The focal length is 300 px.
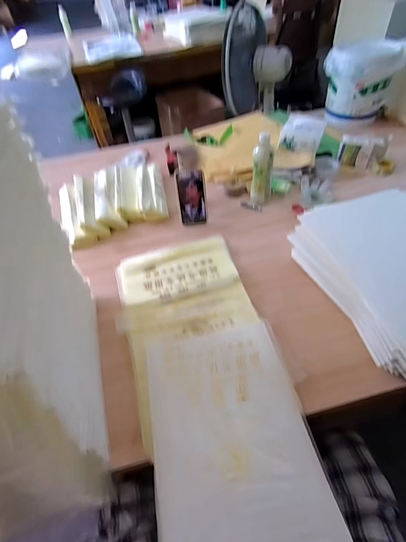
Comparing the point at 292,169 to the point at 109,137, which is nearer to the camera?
the point at 292,169

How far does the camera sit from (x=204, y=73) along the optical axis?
2151mm

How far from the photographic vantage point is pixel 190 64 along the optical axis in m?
2.141

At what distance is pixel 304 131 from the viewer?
3.392 feet

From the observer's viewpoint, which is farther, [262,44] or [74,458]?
[262,44]

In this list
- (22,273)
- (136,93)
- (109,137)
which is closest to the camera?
(22,273)

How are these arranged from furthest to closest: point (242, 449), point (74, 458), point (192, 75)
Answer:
point (192, 75), point (242, 449), point (74, 458)

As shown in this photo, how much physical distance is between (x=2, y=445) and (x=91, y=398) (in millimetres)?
306

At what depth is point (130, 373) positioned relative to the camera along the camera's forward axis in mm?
609

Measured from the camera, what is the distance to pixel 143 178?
3.368ft

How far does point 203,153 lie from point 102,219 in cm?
49.3

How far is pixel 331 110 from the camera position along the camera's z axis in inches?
48.09

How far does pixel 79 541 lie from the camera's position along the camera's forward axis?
103.9 cm

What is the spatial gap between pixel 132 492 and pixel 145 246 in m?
0.617

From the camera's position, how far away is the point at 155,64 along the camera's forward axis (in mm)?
2206

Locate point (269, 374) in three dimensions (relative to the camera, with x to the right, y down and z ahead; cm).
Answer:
(12.8, 19.8, 57.1)

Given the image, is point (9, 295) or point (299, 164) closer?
point (9, 295)

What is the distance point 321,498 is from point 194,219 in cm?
70.0

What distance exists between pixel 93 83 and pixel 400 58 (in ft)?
6.351

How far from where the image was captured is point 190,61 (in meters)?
2.125

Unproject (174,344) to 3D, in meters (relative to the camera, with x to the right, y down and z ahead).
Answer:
(-0.062, 0.158, 0.648)

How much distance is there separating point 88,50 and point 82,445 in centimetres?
266.7

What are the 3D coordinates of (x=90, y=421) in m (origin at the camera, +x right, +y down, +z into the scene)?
(-0.189, 0.254, 0.504)
